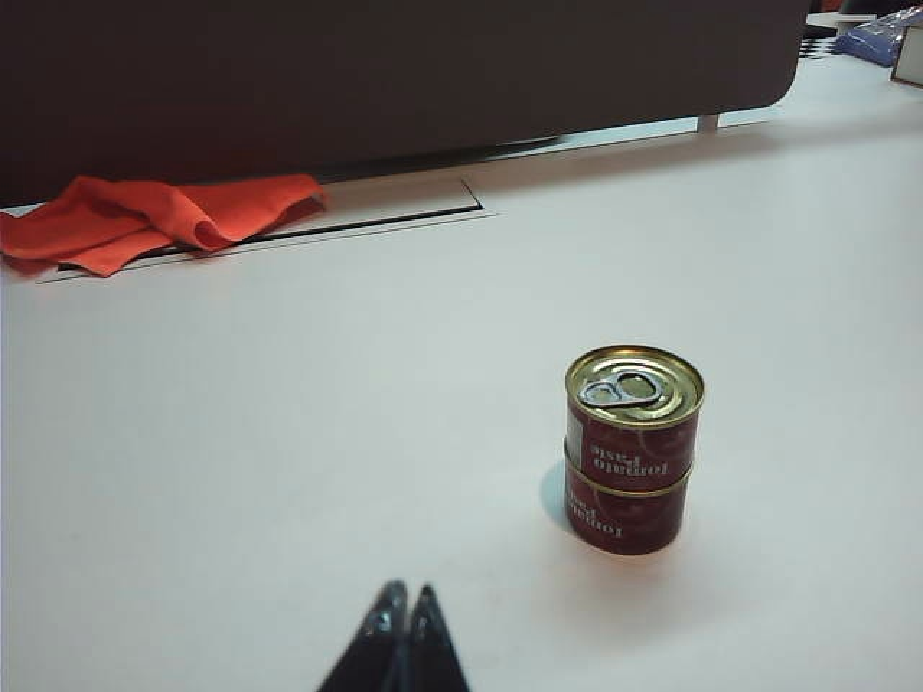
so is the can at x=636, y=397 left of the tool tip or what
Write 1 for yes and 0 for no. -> 0
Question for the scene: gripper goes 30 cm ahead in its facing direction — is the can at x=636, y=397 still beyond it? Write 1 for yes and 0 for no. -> 0
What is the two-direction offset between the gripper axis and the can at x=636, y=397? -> right: 7.1 cm and down: 6.1 cm
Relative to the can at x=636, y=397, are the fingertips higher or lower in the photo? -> lower
